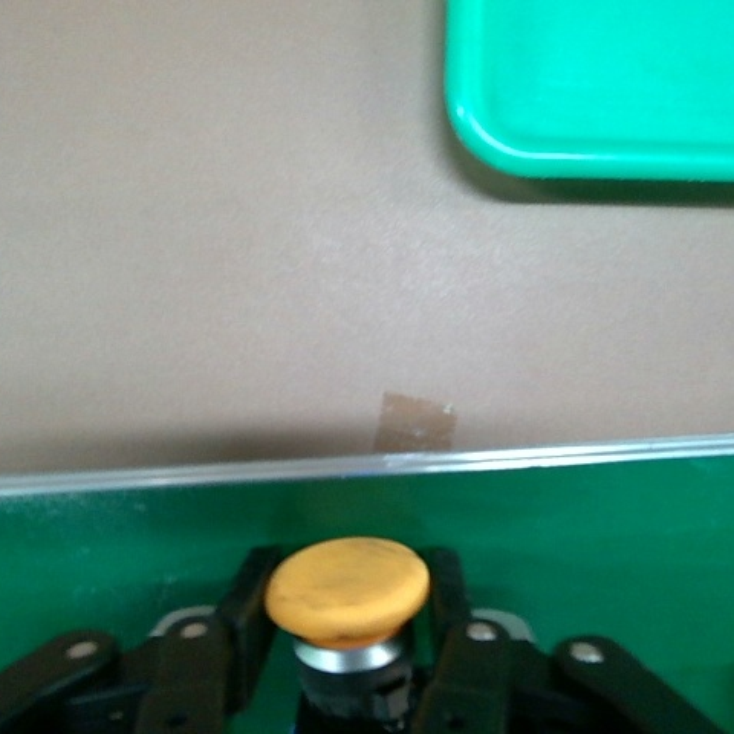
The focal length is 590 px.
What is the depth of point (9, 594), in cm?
15.5
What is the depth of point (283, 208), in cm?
22.5
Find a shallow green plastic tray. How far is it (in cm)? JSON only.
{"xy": [679, 90], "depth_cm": 22.7}
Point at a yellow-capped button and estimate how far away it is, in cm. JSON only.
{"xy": [347, 592], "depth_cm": 13.1}
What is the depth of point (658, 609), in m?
0.162
